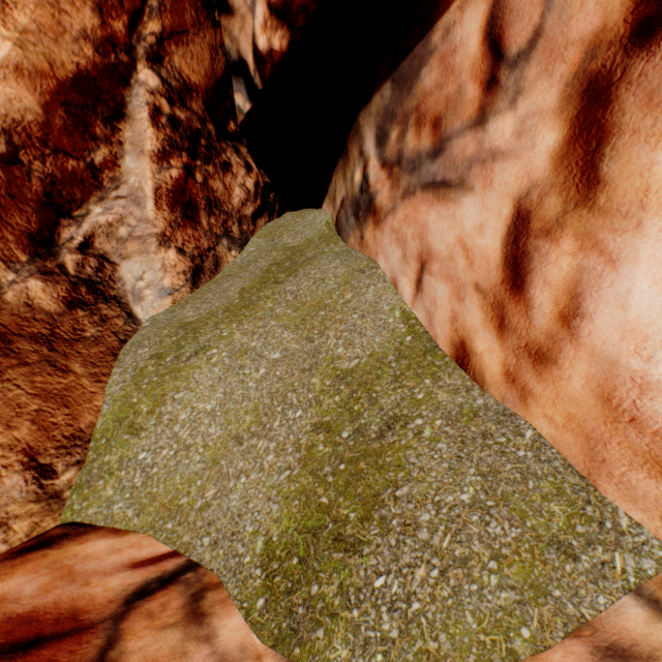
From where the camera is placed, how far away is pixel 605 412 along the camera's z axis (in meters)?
2.39

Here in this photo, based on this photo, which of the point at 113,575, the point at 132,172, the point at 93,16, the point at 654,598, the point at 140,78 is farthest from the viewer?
the point at 132,172

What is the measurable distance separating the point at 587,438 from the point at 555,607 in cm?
116

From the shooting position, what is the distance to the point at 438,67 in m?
3.69

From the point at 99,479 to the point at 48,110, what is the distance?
4810mm

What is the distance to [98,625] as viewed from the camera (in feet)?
8.54

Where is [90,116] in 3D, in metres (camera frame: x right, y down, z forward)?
(-3.47, -3.10, 4.78)

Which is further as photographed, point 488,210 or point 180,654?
point 488,210

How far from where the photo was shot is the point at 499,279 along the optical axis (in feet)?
10.4

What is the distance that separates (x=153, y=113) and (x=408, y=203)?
4318mm

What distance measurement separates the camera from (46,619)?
2.62 m

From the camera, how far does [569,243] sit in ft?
8.18

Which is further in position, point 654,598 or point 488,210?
point 488,210

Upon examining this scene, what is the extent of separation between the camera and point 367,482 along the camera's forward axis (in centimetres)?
319

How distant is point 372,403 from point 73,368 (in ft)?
14.2

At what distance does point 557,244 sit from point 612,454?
1.60 m

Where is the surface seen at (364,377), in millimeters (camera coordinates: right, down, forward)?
(426, 583, 4195)

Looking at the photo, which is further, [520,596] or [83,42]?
[83,42]

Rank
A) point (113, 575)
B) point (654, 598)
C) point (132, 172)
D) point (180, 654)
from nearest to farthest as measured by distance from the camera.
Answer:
1. point (654, 598)
2. point (180, 654)
3. point (113, 575)
4. point (132, 172)

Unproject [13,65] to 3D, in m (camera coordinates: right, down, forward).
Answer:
(-3.73, -3.12, 3.89)

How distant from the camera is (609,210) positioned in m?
2.22

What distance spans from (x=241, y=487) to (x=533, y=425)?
120 inches

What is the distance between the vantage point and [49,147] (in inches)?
181
